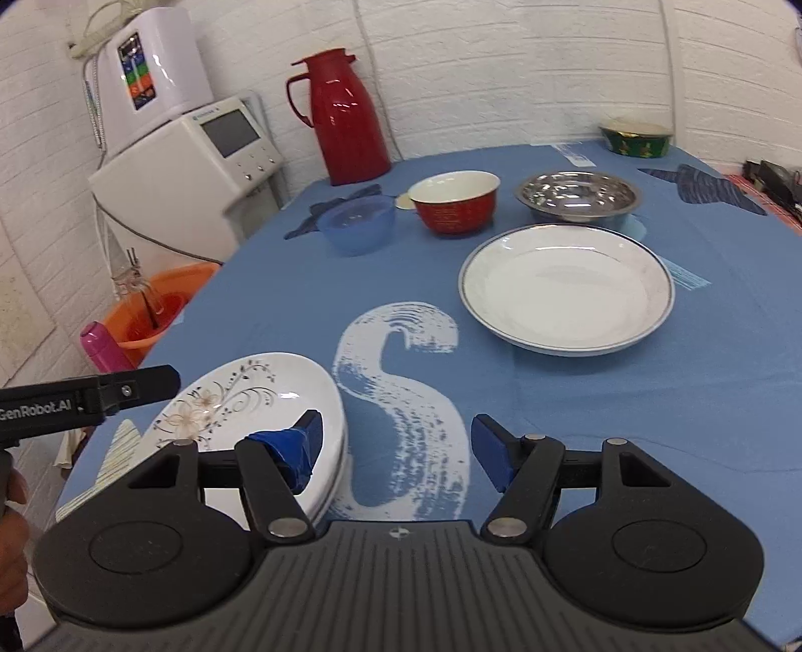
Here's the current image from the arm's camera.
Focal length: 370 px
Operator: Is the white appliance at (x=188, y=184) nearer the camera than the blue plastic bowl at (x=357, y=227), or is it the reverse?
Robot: The blue plastic bowl is closer to the camera.
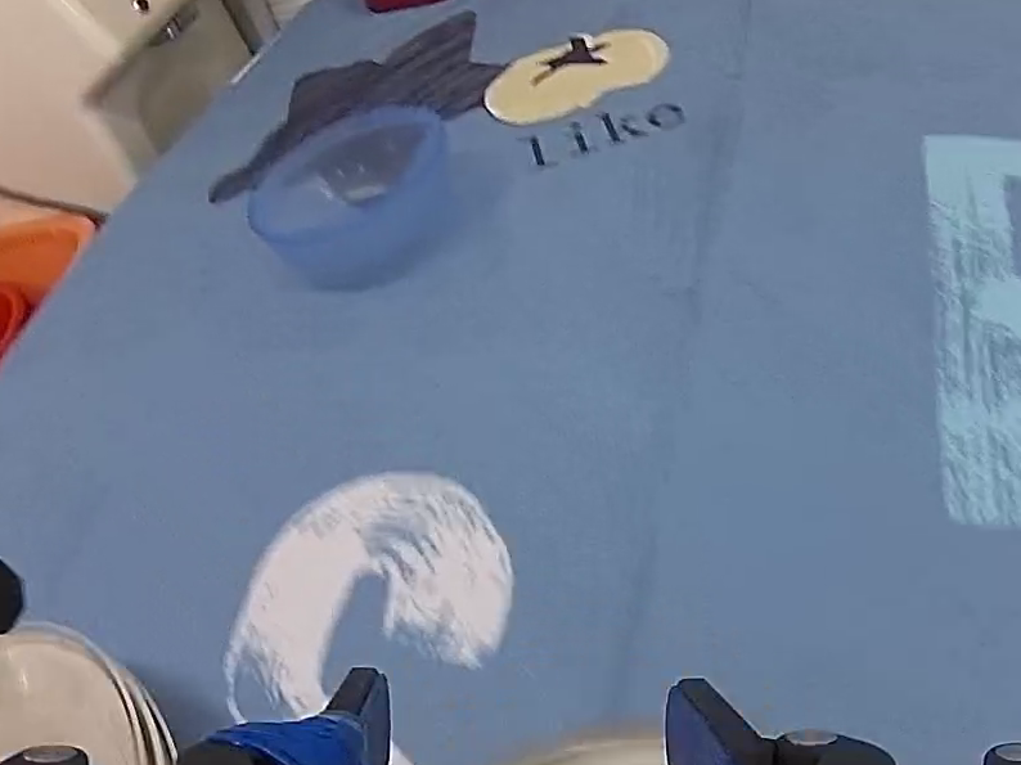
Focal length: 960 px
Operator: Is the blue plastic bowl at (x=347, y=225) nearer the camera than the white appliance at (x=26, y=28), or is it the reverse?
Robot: The blue plastic bowl is closer to the camera.
